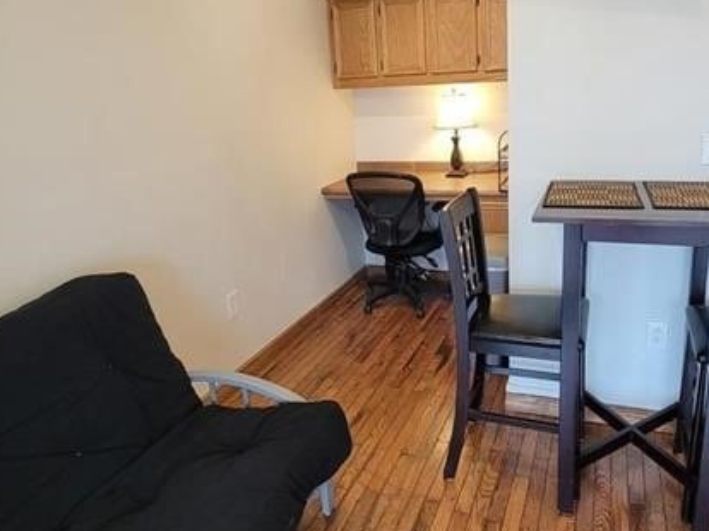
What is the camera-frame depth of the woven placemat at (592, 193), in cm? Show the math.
Edges: (543, 196), (640, 196)
Actual size across the view ≈ 34.4 cm
Size in pixels = 640 − 543 = 97 px
Focal length ≈ 590 px
Depth = focal length × actual size / size in pixels = 590 × 34.4 / 97 = 209.2 cm
